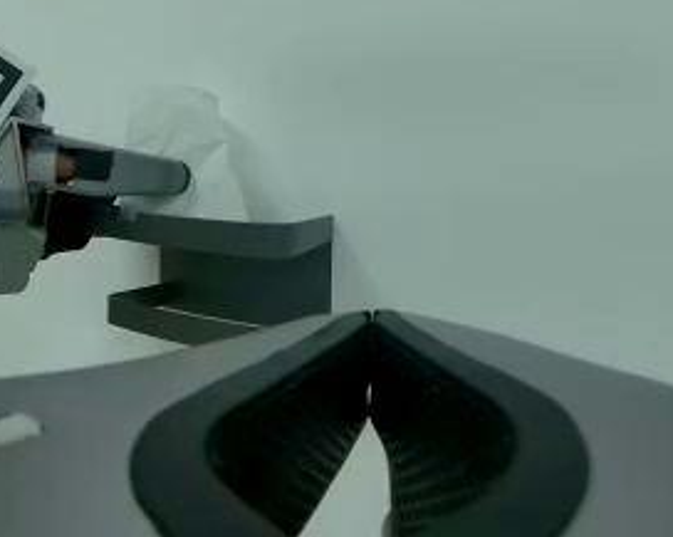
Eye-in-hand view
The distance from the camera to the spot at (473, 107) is 0.26 m.
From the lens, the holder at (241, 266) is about 0.36 m away.
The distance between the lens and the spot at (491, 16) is 0.24 m.
